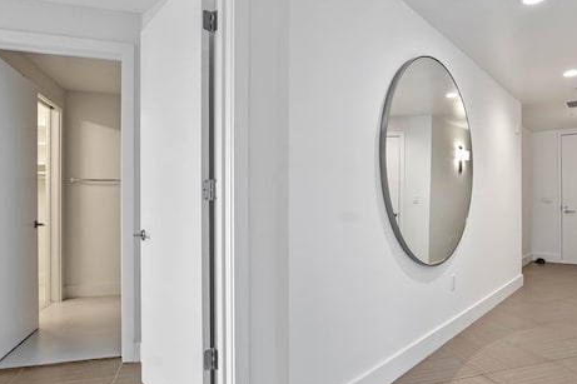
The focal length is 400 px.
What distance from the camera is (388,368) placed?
224 centimetres

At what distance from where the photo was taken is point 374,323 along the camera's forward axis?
2.16m

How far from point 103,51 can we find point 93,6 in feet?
0.92

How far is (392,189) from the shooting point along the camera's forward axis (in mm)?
2319

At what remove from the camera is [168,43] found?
2018 mm

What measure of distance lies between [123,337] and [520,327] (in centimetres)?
311

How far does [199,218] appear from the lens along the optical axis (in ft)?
5.60

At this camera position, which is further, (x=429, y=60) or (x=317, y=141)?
(x=429, y=60)

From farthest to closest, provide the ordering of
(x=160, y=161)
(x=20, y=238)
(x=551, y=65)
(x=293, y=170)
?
(x=551, y=65)
(x=20, y=238)
(x=160, y=161)
(x=293, y=170)

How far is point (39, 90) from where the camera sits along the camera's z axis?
362cm

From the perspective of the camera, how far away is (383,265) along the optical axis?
225cm

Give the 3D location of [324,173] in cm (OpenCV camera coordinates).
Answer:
(17, -9, 186)

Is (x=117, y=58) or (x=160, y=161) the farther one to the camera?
(x=117, y=58)

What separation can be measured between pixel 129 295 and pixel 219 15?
6.33 feet

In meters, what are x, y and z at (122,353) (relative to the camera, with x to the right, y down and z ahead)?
(-1.12, 1.09, 2.75)

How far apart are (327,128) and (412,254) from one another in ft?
3.51

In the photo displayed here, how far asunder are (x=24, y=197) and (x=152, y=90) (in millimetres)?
1643

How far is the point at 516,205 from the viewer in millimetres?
4481

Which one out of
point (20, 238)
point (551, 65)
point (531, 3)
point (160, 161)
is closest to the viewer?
point (160, 161)

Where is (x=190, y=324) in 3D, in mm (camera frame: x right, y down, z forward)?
(-425, 584, 1777)

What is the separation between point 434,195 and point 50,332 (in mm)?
3179

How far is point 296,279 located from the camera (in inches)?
66.9
